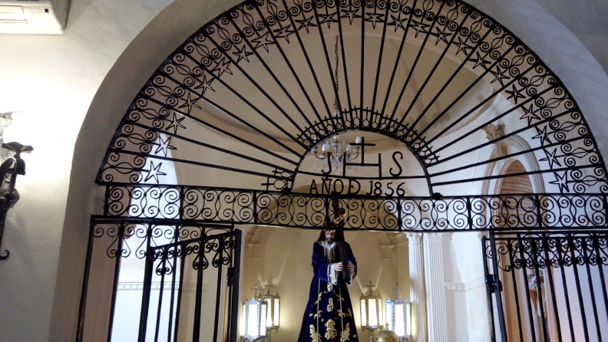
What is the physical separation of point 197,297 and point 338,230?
54.4 inches

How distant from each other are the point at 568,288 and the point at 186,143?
18.4 ft

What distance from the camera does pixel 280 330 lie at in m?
12.7

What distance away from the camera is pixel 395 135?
472 cm

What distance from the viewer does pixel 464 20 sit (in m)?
4.79

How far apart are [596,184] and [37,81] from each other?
13.7 ft

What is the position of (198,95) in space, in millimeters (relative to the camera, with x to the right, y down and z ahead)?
(-818, -589, 4650)

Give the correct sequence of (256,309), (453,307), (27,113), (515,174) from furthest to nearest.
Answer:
(256,309) > (453,307) > (515,174) > (27,113)

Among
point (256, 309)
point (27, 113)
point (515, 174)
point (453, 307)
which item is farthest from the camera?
point (256, 309)

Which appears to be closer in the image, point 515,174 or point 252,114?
point 515,174

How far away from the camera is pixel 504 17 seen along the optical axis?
469cm

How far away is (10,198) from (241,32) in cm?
206

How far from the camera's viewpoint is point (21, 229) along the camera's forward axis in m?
3.77

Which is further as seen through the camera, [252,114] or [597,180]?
[252,114]

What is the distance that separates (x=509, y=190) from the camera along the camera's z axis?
870 cm

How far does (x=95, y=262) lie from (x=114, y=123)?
1.03 meters

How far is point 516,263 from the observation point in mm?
4338

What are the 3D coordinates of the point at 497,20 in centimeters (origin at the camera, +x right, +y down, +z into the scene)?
(160, -125, 479)

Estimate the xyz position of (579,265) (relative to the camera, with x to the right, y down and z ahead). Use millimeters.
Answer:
(2276, 786, 4783)

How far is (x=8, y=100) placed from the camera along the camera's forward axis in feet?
13.0

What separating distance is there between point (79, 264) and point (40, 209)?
538 millimetres

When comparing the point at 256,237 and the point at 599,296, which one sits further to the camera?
the point at 256,237

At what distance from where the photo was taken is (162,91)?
4.77 m
